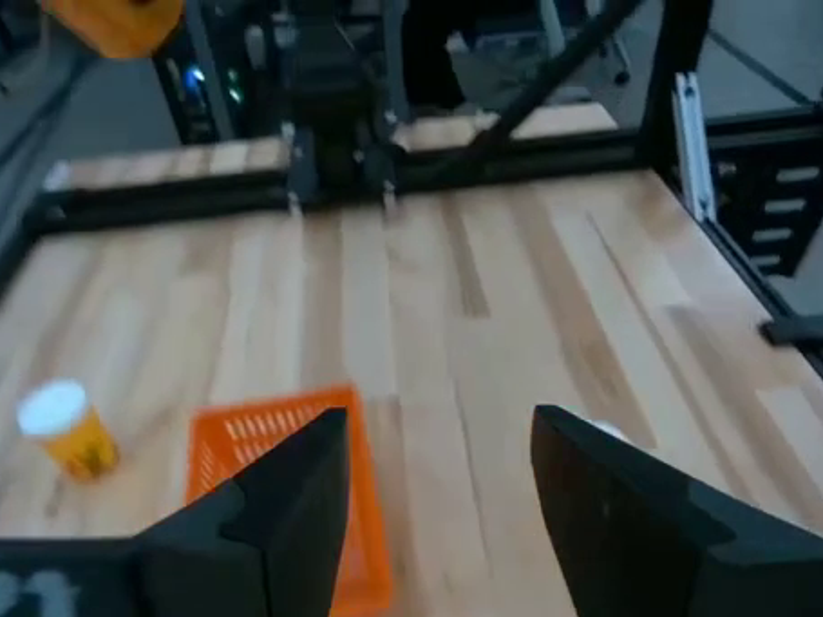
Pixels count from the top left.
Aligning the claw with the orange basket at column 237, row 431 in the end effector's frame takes 118 mm to the left and 147 mm down.
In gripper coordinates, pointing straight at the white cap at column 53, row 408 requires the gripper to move down.
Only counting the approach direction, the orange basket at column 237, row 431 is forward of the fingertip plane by 258 mm.
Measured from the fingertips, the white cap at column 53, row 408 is 375 mm away.
